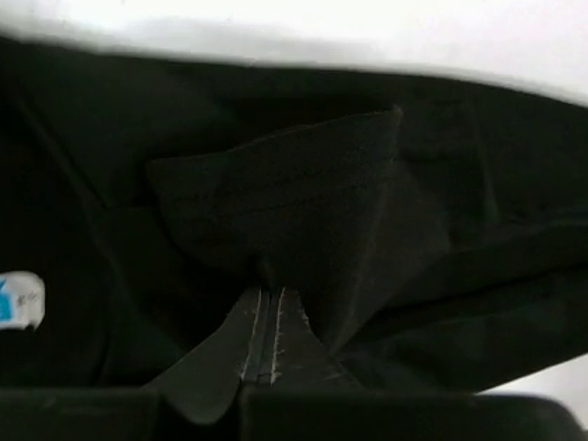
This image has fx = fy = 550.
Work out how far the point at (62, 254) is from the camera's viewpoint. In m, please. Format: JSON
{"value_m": 0.224}
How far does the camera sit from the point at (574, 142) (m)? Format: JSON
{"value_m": 0.342}
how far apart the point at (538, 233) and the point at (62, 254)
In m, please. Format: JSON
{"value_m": 0.322}
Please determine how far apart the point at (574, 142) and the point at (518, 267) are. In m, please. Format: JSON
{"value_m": 0.112}
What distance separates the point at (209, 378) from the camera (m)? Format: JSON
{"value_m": 0.084}
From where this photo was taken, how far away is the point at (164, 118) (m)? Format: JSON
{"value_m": 0.220}
